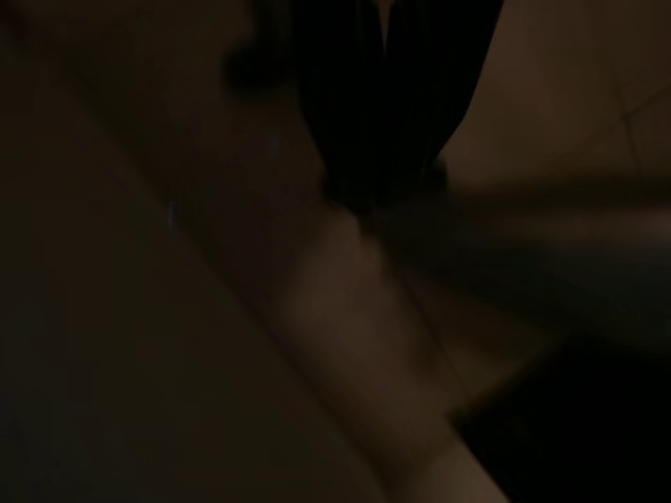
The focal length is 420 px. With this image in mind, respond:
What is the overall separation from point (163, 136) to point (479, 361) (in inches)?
31.28

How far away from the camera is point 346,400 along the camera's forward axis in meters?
0.86

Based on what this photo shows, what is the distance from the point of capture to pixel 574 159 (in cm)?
83.1

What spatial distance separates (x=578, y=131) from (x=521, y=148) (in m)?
0.13

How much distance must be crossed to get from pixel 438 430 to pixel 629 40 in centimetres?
88.9

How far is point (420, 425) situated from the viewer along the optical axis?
91.0 cm

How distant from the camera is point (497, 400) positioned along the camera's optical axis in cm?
89.1

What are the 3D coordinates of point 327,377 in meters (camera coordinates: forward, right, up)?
(0.844, -0.021, -0.236)

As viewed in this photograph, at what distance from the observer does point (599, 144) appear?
83.4cm

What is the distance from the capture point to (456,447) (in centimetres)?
93.4

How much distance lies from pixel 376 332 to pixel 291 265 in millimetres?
217

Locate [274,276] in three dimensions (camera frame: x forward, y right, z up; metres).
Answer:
(0.805, -0.123, -0.029)

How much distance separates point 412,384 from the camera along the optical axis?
87.9 cm

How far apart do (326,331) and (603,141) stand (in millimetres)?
675

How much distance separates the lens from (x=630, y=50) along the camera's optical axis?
81.8 cm

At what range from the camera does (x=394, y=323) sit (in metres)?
0.84

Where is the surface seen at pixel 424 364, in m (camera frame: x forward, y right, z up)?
(0.871, 0.180, -0.215)

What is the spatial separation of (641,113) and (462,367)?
63.4 cm
